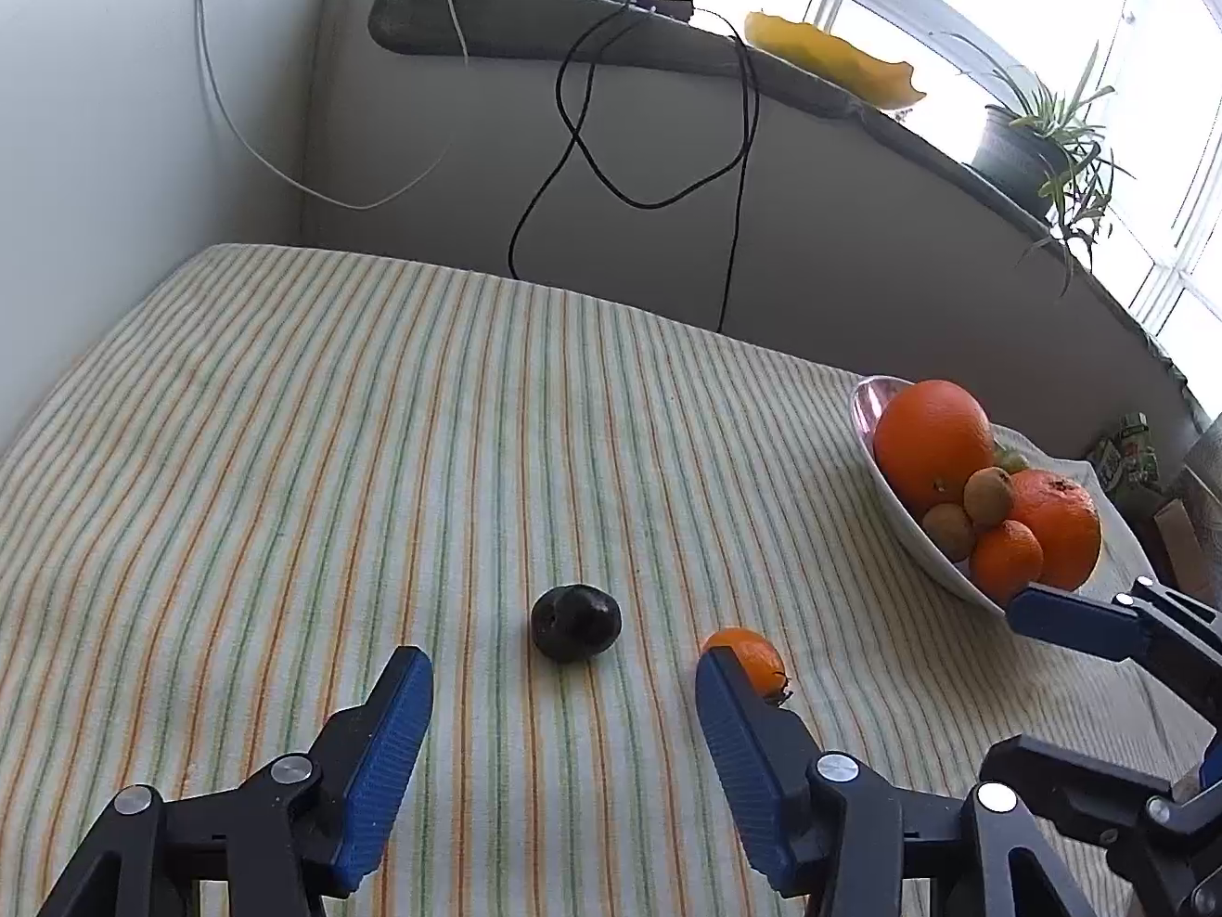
Q1. Determine the physical width of the small dark fruit at (576, 622).
[A] 4.1cm
[B] 2.7cm
[C] 9.4cm
[D] 6.2cm
A1. B

Q2. Which is the closer of the two, the small dark fruit at (576, 622) or the yellow dish at (832, 66)?
[A] the yellow dish
[B] the small dark fruit
A2. B

Q3. how far apart the striped cloth at (297, 450) and the small dark fruit at (576, 622)
[A] 49.2cm
[B] 24.1cm
[C] 11.9cm
A3. C

